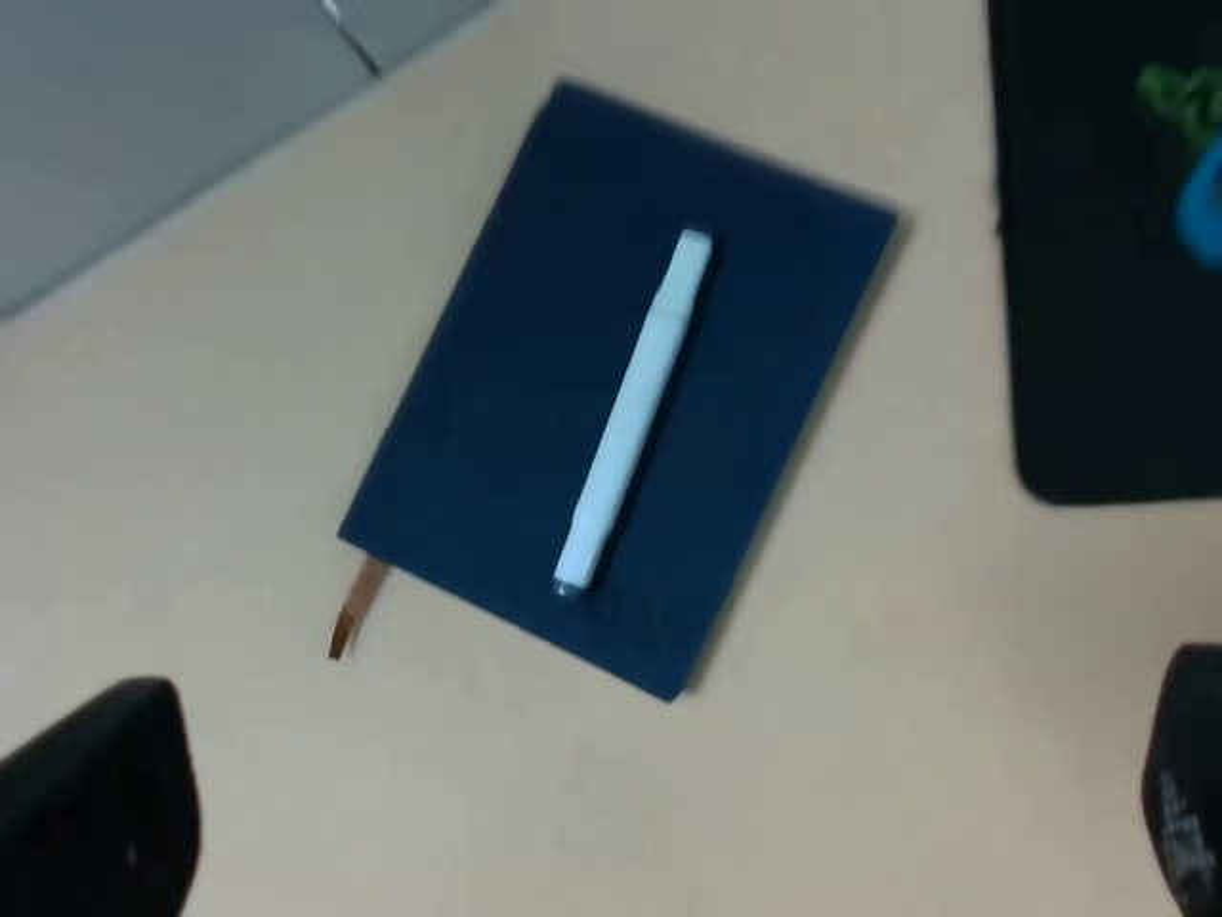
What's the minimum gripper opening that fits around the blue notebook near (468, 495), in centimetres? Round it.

16 centimetres

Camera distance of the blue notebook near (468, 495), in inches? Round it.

19 inches

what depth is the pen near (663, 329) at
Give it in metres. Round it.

0.46 metres

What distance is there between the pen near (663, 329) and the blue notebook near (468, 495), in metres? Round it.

0.10 metres

